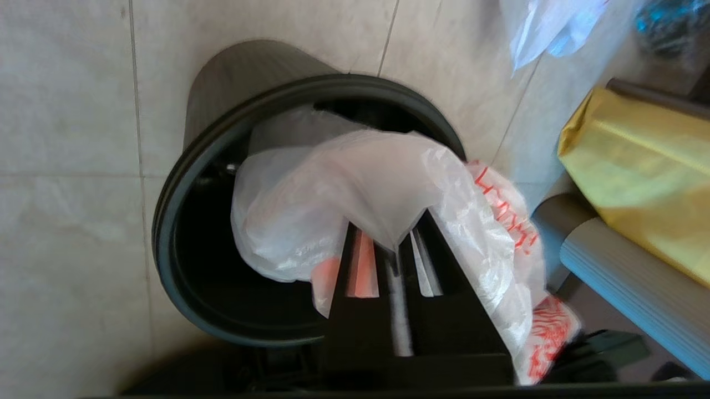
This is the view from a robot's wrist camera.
* **pixel [131, 353] depth estimate:** 63 cm.
* **pixel [213, 36] depth estimate:** 42 cm.
* **pixel [70, 337] depth estimate:** 56 cm.
